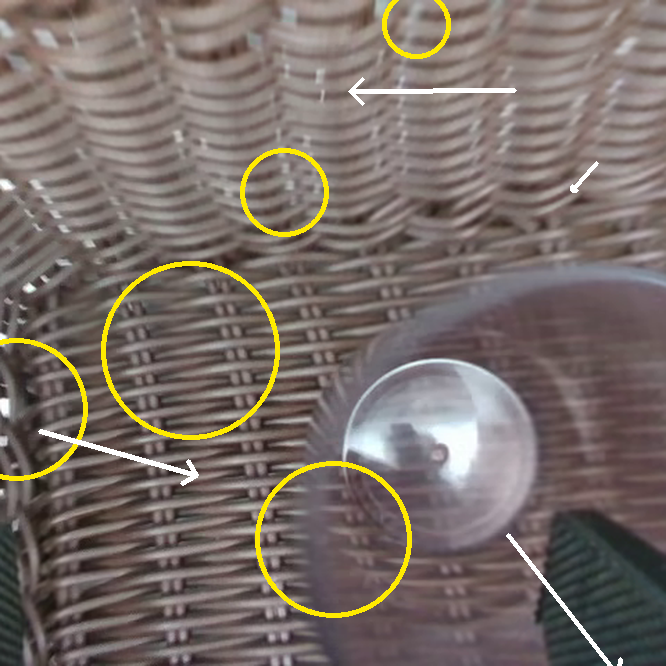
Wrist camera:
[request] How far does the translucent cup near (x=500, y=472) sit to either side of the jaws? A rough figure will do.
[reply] right: 2 in
